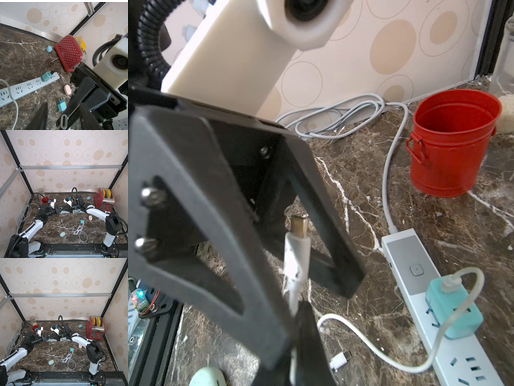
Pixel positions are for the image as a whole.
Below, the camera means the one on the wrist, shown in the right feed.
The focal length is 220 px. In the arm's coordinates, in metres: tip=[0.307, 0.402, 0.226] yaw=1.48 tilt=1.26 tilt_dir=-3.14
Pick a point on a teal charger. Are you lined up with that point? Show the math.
Teal charger: at (452, 310)
Going straight down, the gripper lands at: (294, 315)
Error right in the image ≈ 0.102 m
Error up in the image ≈ 0.033 m
Image right, in the arm's axes = (cos(yaw), sin(yaw)) = (cos(1.48), sin(1.48)) = (0.091, 0.996)
Image up, in the arm's axes = (-sin(yaw), cos(yaw)) = (-0.996, 0.091)
Move = error right × image right + error up × image up = 0.102 × (0.091, 0.996) + 0.033 × (-0.996, 0.091) = (-0.024, 0.105) m
Goal = tip + move = (0.307, 0.402) + (-0.024, 0.105) = (0.283, 0.507) m
Length of the move = √((-0.024)² + 0.105²) = 0.108 m
Lined up (within 0.02 m)? 0.108 ≥ 0.02, so no
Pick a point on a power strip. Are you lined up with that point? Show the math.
Power strip: at (460, 365)
Going straight down, the gripper lands at: (294, 315)
Error right in the image ≈ 0.103 m
Error up in the image ≈ 0.004 m
Image right, in the arm's axes = (cos(yaw), sin(yaw)) = (cos(1.48), sin(1.48)) = (0.091, 0.996)
Image up, in the arm's axes = (-sin(yaw), cos(yaw)) = (-0.996, 0.091)
Move = error right × image right + error up × image up = 0.103 × (0.091, 0.996) + 0.004 × (-0.996, 0.091) = (0.005, 0.103) m
Goal = tip + move = (0.307, 0.402) + (0.005, 0.103) = (0.312, 0.505) m
Length of the move = √(0.005² + 0.103²) = 0.103 m
Lined up (within 0.02 m)? 0.103 ≥ 0.02, so no
